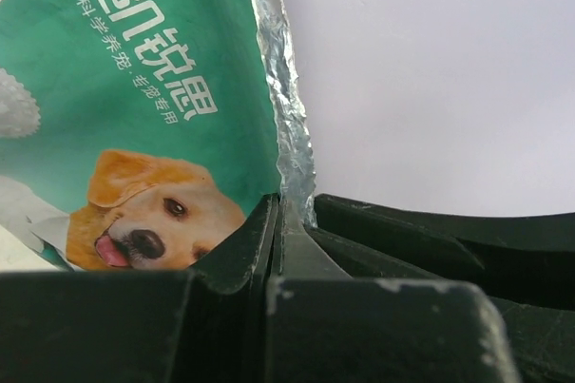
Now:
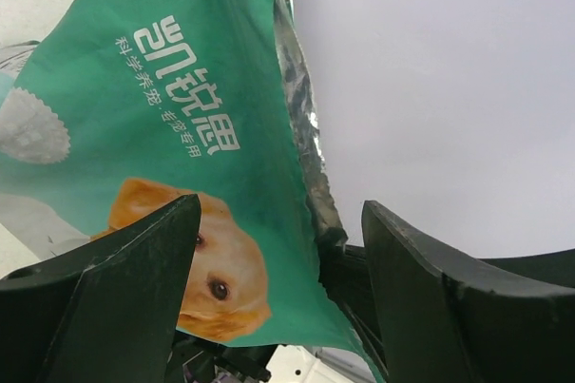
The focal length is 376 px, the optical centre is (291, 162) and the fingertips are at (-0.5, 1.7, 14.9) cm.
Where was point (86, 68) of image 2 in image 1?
[48, 33]
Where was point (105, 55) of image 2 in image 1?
[67, 17]
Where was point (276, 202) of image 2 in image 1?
[256, 166]
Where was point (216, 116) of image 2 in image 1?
[190, 79]
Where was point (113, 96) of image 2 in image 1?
[80, 62]
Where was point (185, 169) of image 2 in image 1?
[163, 137]
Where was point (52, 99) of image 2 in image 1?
[15, 67]
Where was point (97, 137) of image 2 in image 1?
[67, 106]
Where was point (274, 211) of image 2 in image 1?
[255, 174]
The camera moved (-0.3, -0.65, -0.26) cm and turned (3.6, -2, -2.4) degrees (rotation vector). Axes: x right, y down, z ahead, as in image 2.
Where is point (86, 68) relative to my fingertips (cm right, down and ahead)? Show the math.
In image 1: (48, 33)
Lens distortion: too large to triangulate
Estimated depth: about 15.3 cm
Right of the camera: about -8.5 cm
Down from the camera: about -3.9 cm
From the fingertips = (right, down, depth) - fingertips = (-8.5, -3.9, 15.3) - (-0.5, 1.7, 14.9) = (-8.0, -5.6, 0.4) cm
Between the fingers? no
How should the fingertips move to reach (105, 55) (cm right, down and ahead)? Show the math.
In image 1: (67, 17)
Lens distortion: small, but the shift is too small to rely on once the turn is undone
Estimated depth: about 14.8 cm
Right of the camera = (x - centre x) * depth / focal length = (105 - 291) * 14.8 / 376 = -7.3 cm
Down from the camera = (y - centre y) * depth / focal length = (55 - 162) * 14.8 / 376 = -4.2 cm
From the fingertips = (right, down, depth) - fingertips = (-7.3, -4.2, 14.8) - (-0.5, 1.7, 14.9) = (-6.8, -5.9, -0.1) cm
Between the fingers? no
